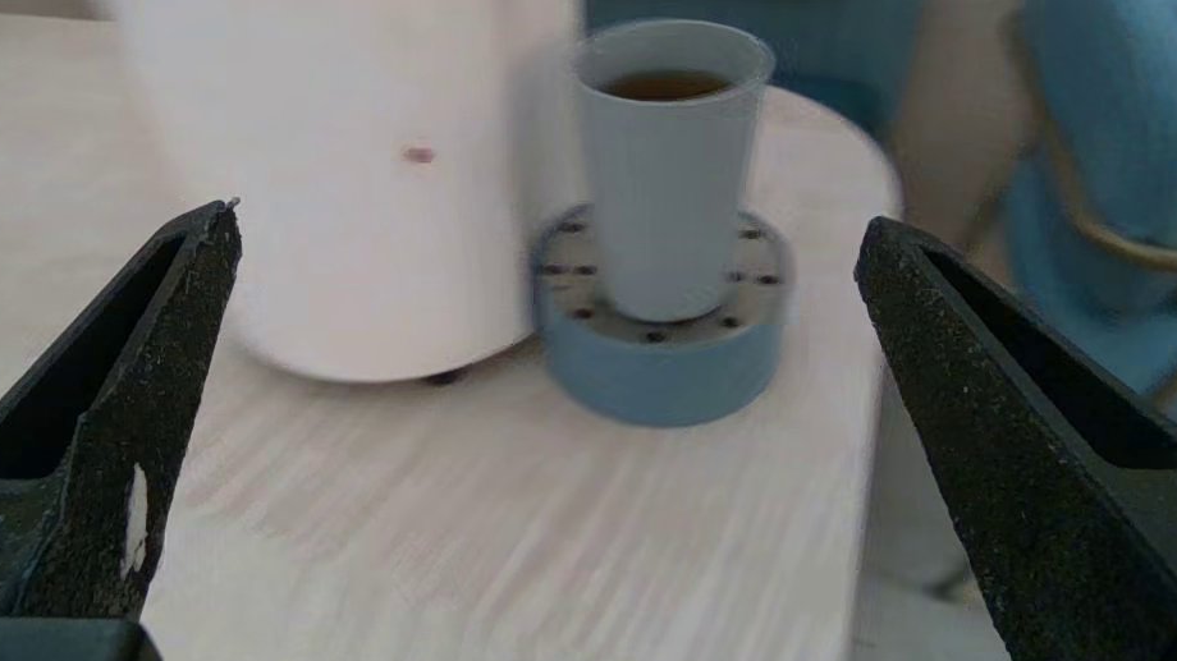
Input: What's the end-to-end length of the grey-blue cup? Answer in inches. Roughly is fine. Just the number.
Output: 5
